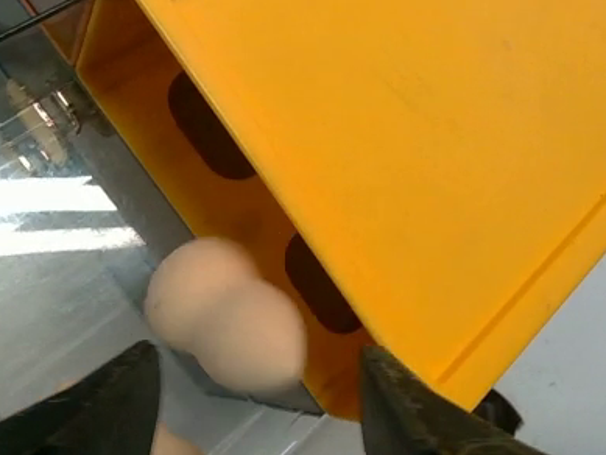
> how far is the yellow lid in front of gripper along the direction its pointing
Reply in plain English.
9.6 centimeters more.
> On which side, left or right, of the fingers is the yellow lid? Reply in plain English.
Right, that's it.
